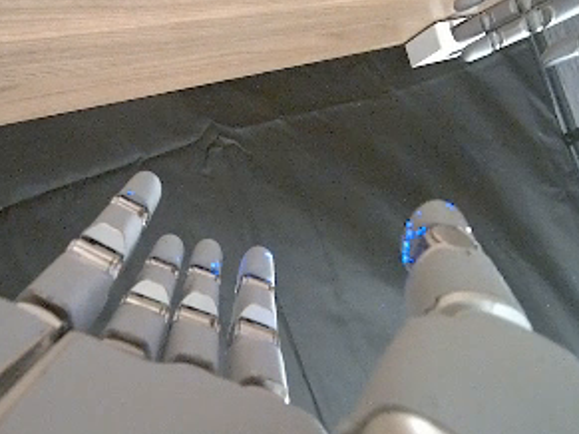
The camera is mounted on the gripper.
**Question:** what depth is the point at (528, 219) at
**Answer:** Seen from the camera, the point at (528, 219) lies at a depth of 37.2 inches.

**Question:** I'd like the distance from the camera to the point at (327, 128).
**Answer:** Judging by eye, the point at (327, 128) is 29.2 inches from the camera.

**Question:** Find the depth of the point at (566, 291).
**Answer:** The image puts the point at (566, 291) at a depth of 37.7 inches.

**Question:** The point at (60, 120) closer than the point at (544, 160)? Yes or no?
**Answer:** Yes.

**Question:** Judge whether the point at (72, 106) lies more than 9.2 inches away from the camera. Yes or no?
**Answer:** Yes.

